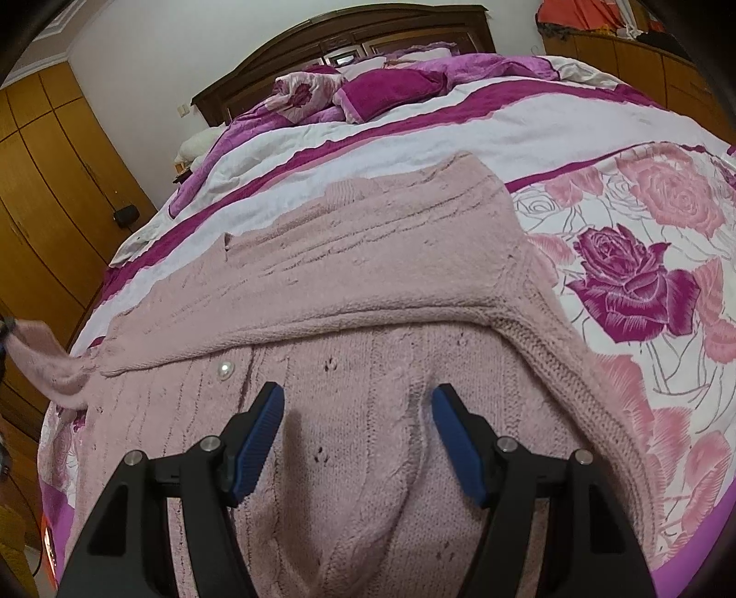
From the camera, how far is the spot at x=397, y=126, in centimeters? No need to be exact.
The spot at x=397, y=126 sits about 40 cm away.
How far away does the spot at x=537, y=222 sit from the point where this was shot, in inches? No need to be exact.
Roughly 6 in from the viewpoint.
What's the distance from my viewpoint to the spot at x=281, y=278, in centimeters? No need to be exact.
It's 21 cm away.
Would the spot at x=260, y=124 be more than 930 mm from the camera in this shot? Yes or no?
no
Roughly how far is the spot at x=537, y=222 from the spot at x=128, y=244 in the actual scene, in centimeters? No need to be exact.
Somewhere around 96 cm.
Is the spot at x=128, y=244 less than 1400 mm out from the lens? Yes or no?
yes
